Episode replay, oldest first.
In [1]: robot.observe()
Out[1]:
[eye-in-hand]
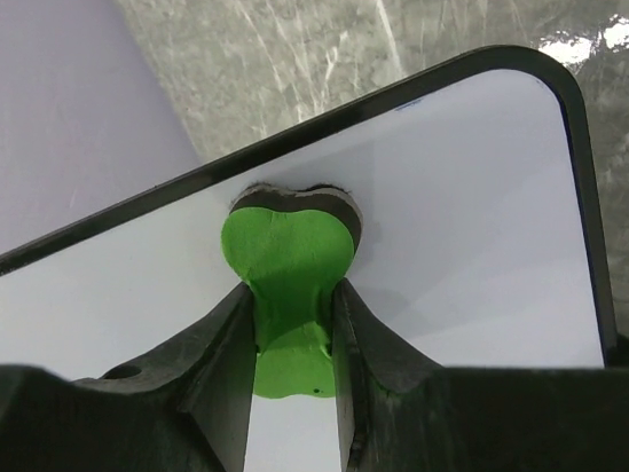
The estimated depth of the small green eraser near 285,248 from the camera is 4.9 in.
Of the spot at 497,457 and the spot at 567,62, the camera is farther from the spot at 567,62.
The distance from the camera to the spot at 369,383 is 2.6 in.
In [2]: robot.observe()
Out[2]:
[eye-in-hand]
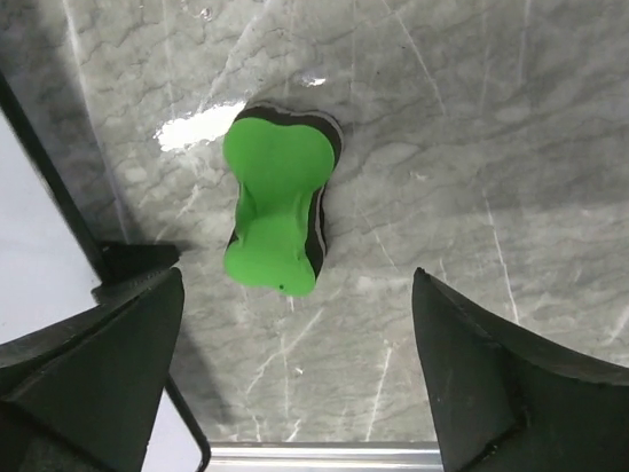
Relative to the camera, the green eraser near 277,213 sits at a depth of 6.1 in.
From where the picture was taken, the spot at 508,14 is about 4.9 in away.
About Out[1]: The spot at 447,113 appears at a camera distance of 4.9 in.
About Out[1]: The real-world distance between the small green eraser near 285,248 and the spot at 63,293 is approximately 3.4 in.
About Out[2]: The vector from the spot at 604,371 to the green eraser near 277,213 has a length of 4.2 in.
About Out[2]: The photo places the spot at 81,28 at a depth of 5.8 in.
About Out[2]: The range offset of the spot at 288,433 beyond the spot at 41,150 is 5.2 in.
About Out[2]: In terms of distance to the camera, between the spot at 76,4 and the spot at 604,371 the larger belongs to the spot at 76,4.
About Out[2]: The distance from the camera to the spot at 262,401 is 10.7 in.
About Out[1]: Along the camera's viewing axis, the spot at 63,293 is 6.1 in out.
